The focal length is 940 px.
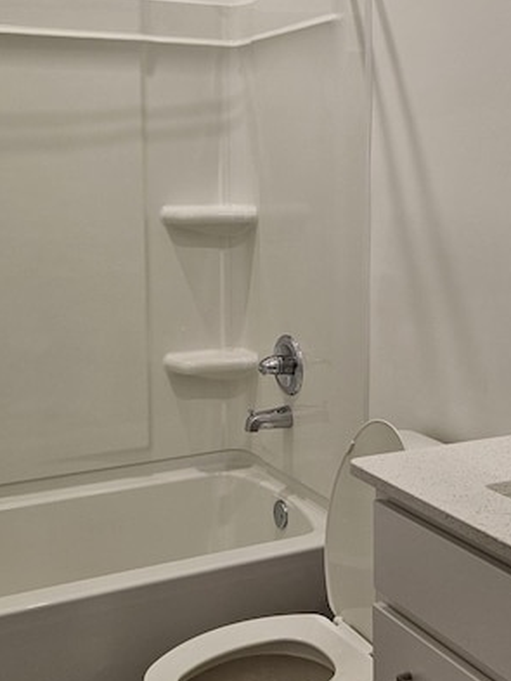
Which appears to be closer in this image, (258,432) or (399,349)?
(399,349)

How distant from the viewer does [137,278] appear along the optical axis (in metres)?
2.92

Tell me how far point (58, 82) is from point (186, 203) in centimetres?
54

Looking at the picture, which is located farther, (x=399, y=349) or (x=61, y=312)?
(x=61, y=312)

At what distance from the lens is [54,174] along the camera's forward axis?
9.10ft

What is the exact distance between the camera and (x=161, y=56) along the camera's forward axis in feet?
9.42

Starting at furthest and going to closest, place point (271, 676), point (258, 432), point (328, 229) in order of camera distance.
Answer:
point (258, 432), point (328, 229), point (271, 676)

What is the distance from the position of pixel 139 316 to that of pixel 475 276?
49.0 inches

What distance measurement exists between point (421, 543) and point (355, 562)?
0.72m

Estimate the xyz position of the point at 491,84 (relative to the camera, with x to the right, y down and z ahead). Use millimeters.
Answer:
(494, -538, 1919)

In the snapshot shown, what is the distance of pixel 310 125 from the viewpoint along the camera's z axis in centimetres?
257

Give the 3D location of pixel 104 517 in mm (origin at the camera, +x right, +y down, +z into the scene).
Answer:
(-448, 523, 2858)

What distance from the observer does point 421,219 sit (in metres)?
2.19

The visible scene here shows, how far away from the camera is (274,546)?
93.4 inches

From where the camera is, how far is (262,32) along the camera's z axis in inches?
110

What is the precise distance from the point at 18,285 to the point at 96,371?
1.17 feet

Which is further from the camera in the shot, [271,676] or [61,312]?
[61,312]

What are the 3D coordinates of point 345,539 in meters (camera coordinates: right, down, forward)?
(0.19, 0.42, 2.03)

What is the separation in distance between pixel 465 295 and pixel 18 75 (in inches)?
58.2

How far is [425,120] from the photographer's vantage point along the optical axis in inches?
84.6

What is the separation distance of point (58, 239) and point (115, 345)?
37 cm

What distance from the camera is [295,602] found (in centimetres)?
238

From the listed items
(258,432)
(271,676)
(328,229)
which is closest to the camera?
(271,676)
